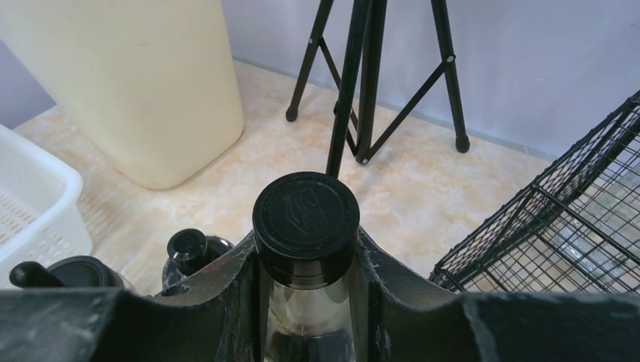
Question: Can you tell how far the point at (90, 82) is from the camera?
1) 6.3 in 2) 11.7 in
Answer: 2) 11.7 in

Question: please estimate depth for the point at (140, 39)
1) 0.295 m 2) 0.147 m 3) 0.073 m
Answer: 1) 0.295 m

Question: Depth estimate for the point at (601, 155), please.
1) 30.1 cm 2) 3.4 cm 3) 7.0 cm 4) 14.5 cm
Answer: 1) 30.1 cm

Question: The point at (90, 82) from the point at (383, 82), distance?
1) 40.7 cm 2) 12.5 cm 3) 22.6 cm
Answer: 1) 40.7 cm

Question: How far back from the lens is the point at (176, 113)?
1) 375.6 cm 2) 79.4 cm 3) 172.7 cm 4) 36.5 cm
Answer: 4) 36.5 cm

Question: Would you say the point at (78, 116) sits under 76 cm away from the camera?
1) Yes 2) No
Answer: 1) Yes

